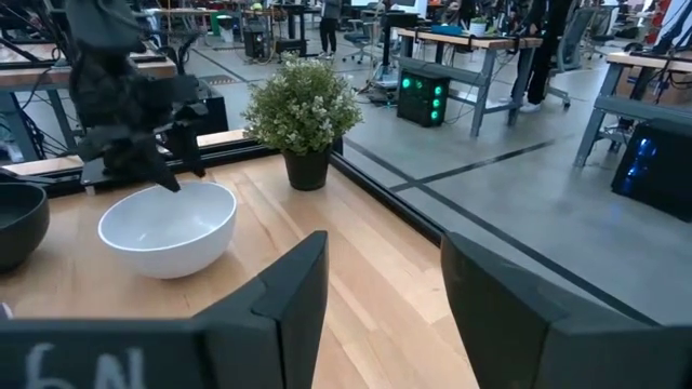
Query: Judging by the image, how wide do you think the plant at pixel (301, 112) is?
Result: I'd put it at 160 mm.
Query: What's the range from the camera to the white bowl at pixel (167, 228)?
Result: It's roughly 478 mm from the lens.
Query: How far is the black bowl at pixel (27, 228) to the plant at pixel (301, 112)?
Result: They're about 360 mm apart.
